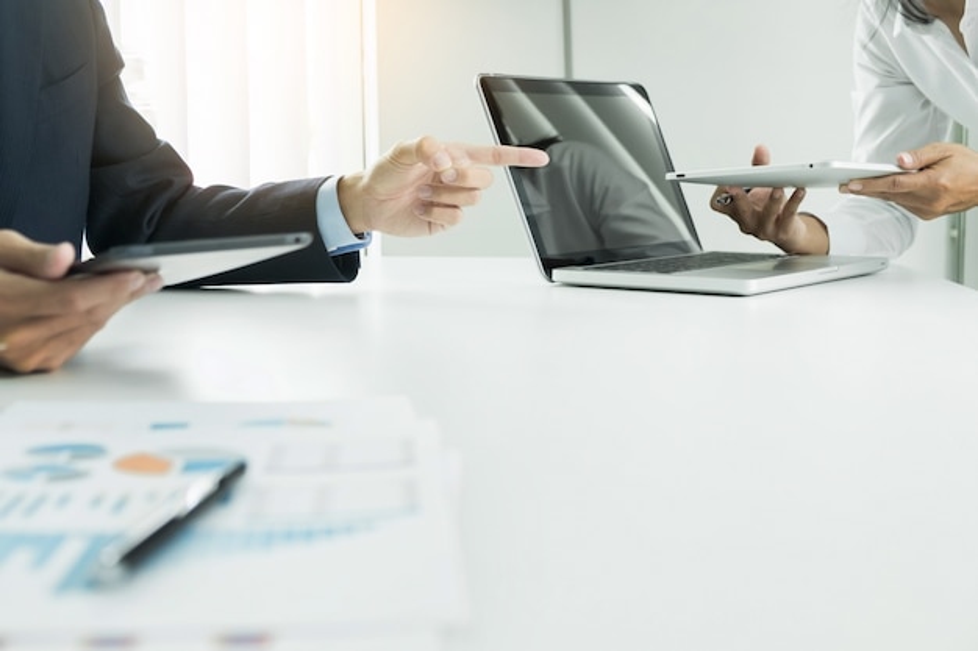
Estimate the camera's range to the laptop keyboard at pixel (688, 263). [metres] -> 1.59 m
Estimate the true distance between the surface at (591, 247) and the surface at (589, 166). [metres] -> 0.09 m
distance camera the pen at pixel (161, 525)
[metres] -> 0.78 m
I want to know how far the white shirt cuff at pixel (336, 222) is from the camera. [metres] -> 1.48 m
